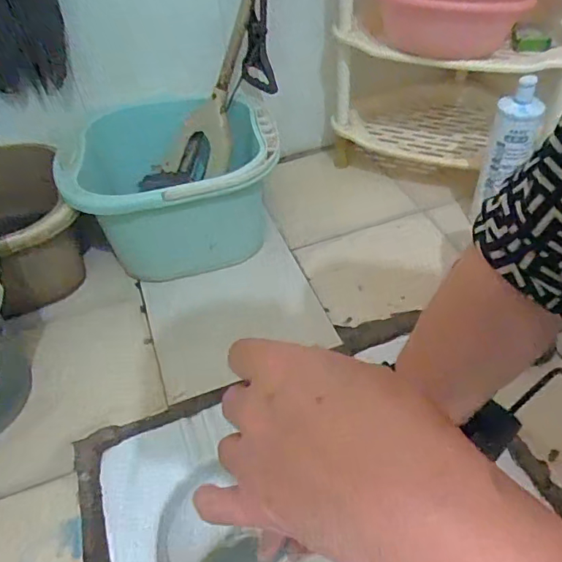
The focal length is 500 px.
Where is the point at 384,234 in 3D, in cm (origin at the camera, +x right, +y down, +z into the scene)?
(21.2, -9.5, 102.2)

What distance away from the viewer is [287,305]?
905 millimetres

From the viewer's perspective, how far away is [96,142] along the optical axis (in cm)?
102.2

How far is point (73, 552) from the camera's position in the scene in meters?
0.635

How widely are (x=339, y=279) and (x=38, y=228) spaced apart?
53.2cm

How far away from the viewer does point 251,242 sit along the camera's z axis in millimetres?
994

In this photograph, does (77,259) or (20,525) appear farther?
(77,259)

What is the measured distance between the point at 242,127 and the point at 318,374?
0.897 metres

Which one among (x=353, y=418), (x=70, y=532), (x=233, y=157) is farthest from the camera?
(x=233, y=157)

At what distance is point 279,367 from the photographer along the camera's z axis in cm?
19.2

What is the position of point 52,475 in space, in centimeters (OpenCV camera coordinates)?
(-32.5, 27.7, 70.8)

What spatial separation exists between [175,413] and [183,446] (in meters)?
0.054

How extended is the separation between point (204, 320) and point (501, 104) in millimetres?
646

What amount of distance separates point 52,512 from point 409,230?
78.5cm

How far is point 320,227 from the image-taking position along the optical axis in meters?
1.046

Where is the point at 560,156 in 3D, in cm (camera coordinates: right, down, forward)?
(14.3, -6.4, 25.4)

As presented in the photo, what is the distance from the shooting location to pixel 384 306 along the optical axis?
88.3cm

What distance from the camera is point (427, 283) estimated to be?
90.7cm

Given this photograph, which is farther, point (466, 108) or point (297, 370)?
point (466, 108)

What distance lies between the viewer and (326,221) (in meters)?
1.057

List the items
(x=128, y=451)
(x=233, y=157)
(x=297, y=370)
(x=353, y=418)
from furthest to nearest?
(x=233, y=157)
(x=128, y=451)
(x=297, y=370)
(x=353, y=418)

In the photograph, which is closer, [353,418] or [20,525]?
[353,418]

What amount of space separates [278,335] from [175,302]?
0.660 ft
